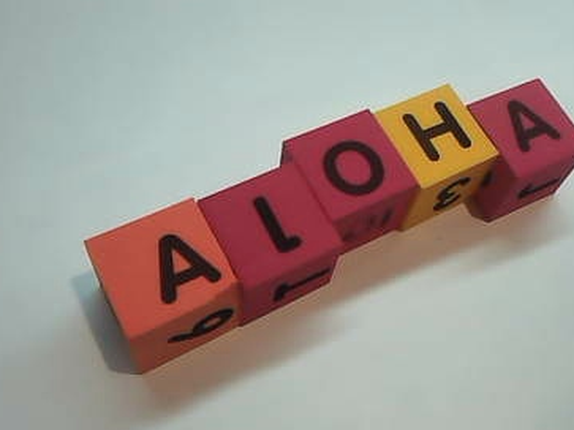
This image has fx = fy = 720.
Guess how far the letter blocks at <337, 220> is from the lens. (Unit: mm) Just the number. 340
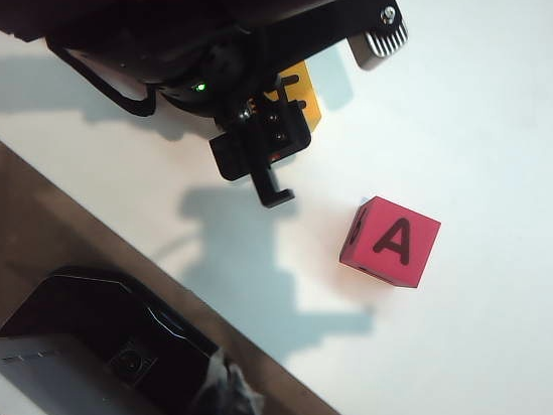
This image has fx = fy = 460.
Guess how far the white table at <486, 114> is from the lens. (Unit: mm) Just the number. 397
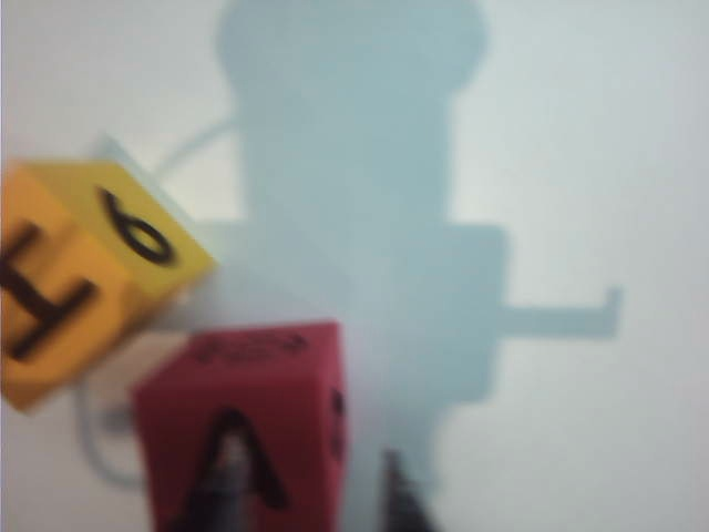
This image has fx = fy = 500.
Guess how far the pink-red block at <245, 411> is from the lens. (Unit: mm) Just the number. 128
